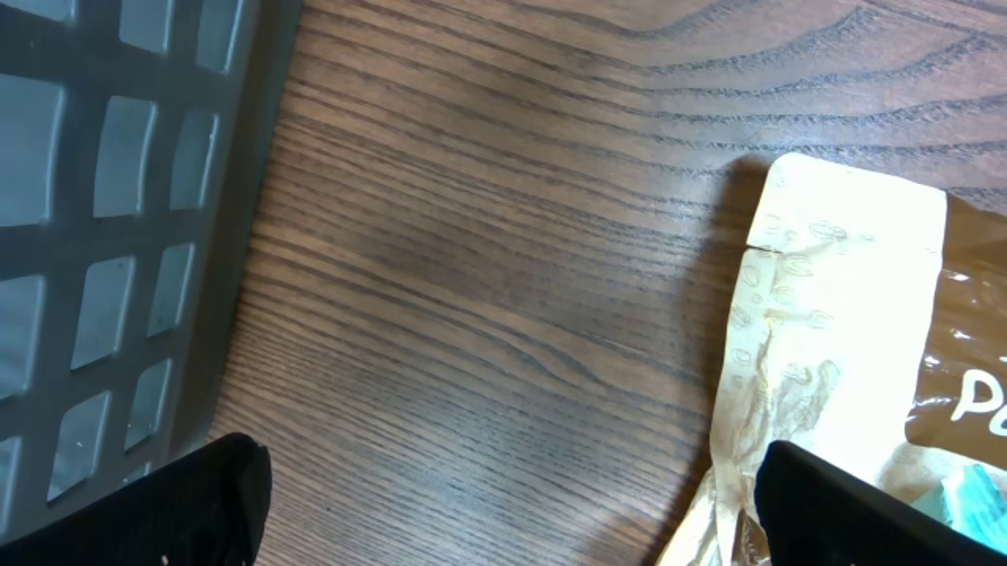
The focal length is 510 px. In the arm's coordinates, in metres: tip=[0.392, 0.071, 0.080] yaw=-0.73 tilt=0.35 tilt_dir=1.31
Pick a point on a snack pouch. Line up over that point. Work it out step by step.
Snack pouch: at (833, 315)
Where the gripper would land: (543, 346)
Offset right in the picture: about 0.075 m
Offset up in the picture: about 0.021 m
Picture right, in the arm's axes = (cos(yaw), sin(yaw)) = (cos(-0.73), sin(-0.73)) = (0.745, -0.667)
Picture up, in the arm's axes = (-sin(yaw), cos(yaw)) = (0.667, 0.745)
Move = offset right * picture right + offset up * picture up = 0.075 * (0.745, -0.667) + 0.021 * (0.667, 0.745) = (0.070, -0.034) m
Target = tip + move = (0.392, 0.071) + (0.070, -0.034) = (0.462, 0.037) m
Distance to move = sqrt(0.070^2 + (-0.034)^2) = 0.078 m
Lined up to begin with (within 0.02 m)? 0.078 >= 0.02, so no
